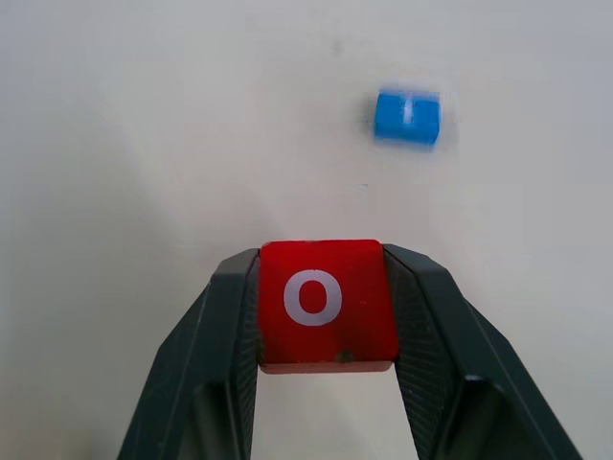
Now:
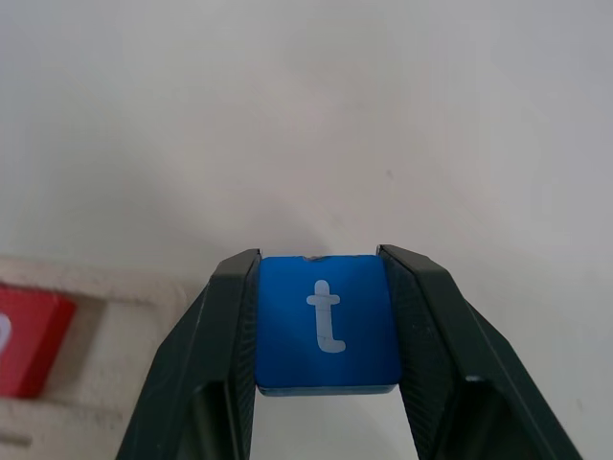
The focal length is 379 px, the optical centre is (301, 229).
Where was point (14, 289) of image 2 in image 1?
out of view
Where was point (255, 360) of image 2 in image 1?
on the gripper
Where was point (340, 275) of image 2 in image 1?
moved
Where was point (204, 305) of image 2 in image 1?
on the gripper
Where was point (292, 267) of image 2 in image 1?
moved
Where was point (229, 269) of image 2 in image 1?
on the gripper
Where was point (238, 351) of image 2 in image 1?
on the gripper
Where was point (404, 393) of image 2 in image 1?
on the gripper
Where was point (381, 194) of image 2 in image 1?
hidden
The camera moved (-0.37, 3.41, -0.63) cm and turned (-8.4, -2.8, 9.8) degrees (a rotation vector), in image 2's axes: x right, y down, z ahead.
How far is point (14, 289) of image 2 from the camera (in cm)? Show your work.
Same point in image 1: out of view, so can't triangulate
Estimated depth ≈ 14.0 cm
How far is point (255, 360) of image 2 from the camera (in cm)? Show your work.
Same point in image 1: it moves with the camera, so can't triangulate
Estimated depth ≈ 8.4 cm
